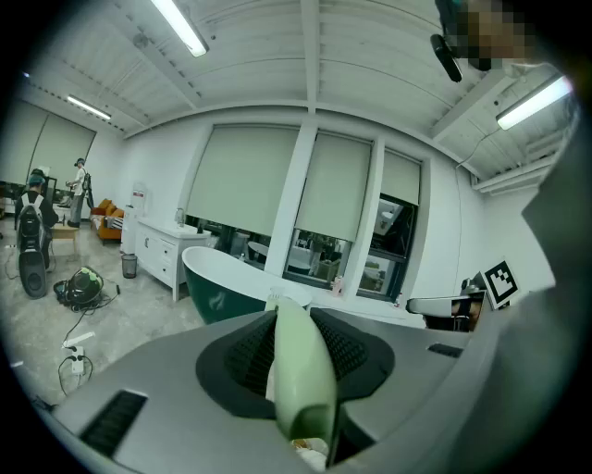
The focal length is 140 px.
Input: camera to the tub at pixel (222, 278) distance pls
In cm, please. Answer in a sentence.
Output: Looking through the camera, the tub at pixel (222, 278) is about 146.1 cm away.
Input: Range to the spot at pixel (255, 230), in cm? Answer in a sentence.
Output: From the lens, the spot at pixel (255, 230) is about 177.8 cm away.
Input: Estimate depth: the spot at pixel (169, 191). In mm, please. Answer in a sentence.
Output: The spot at pixel (169, 191) has a depth from the camera of 1754 mm.
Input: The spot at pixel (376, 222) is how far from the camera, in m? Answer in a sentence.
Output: The distance between the lens and the spot at pixel (376, 222) is 1.755 m.
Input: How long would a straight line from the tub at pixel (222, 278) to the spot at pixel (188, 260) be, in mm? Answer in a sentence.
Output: The tub at pixel (222, 278) and the spot at pixel (188, 260) sit about 487 mm from each other.
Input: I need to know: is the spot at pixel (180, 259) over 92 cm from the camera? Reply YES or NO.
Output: YES
